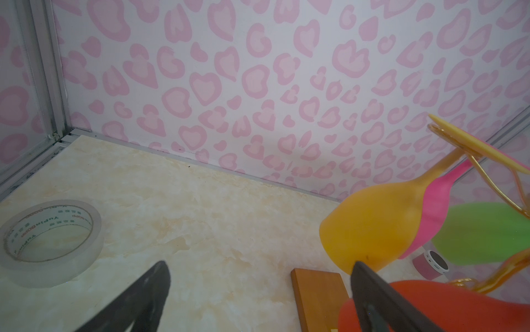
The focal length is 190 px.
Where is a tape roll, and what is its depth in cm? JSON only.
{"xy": [70, 266], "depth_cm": 24.0}
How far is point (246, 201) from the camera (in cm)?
48.7
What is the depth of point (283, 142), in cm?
55.0
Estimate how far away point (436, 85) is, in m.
0.499
